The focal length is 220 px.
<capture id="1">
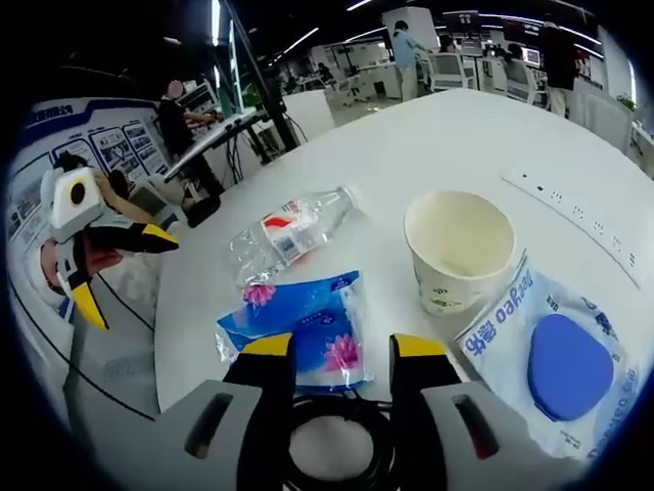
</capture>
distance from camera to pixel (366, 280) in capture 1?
roughly 20.1cm

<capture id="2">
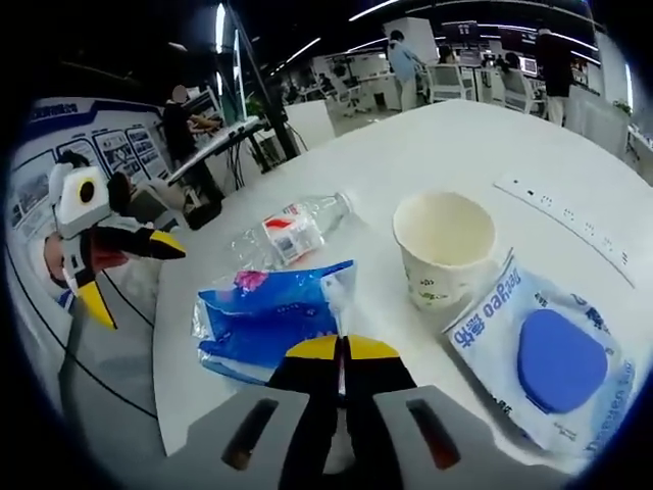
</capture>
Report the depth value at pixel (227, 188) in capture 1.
roughly 171.7cm

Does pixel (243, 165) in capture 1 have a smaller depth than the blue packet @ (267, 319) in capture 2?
nope

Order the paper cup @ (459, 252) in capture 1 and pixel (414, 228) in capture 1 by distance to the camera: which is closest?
pixel (414, 228) in capture 1

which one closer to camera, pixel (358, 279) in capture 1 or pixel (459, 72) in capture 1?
pixel (358, 279) in capture 1

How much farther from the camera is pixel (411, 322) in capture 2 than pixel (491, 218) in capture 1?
5.0cm

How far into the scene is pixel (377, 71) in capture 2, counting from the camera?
roughly 380.5cm

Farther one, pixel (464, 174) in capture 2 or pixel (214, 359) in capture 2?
pixel (464, 174) in capture 2

